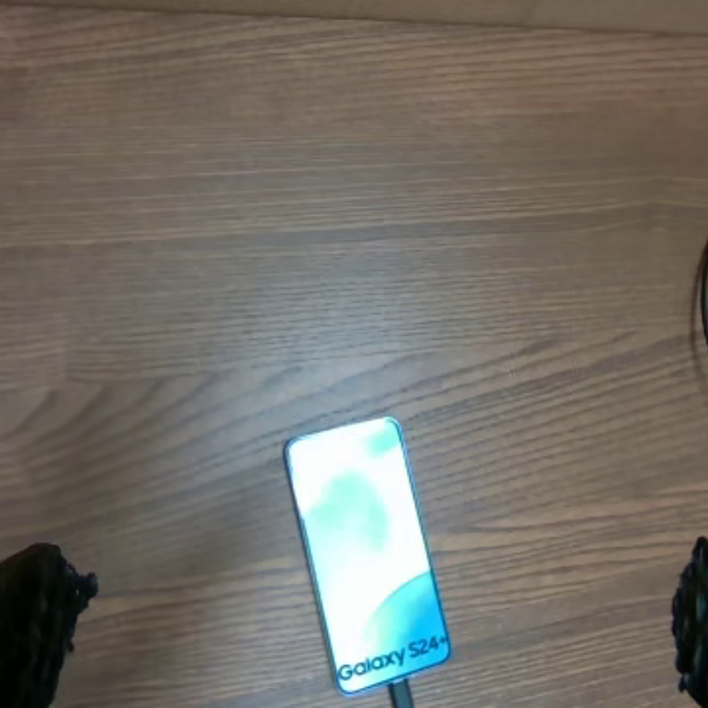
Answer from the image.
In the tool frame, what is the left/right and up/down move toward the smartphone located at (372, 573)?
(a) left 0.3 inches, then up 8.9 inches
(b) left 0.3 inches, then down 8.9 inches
(b) left 0.3 inches, then down 8.9 inches

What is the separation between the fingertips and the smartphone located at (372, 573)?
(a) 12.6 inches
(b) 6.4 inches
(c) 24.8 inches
(a) 12.6 inches

